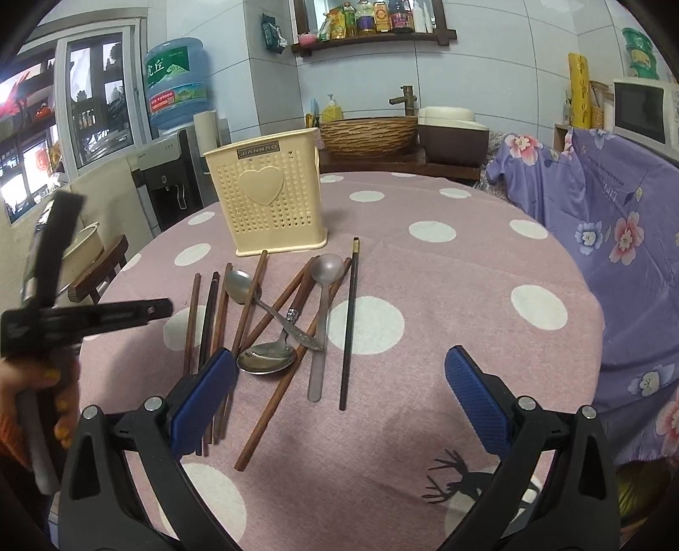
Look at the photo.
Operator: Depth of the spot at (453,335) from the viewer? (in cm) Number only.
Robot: 20.1
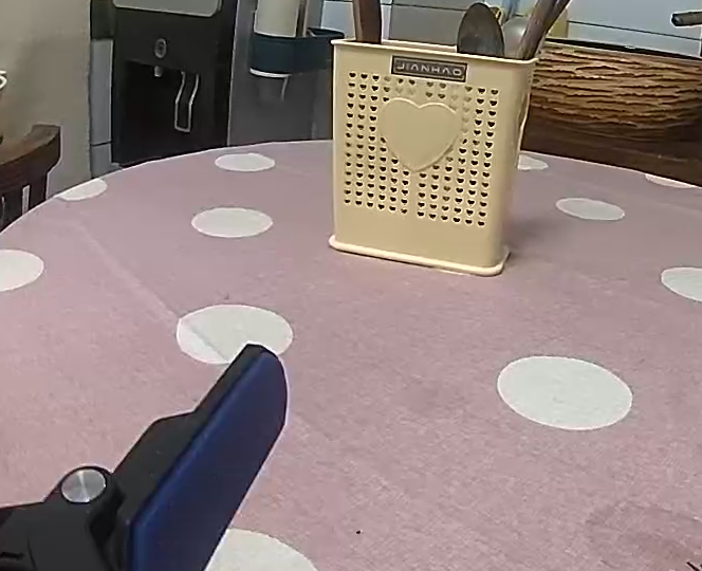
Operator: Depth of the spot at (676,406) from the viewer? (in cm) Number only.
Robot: 30.0
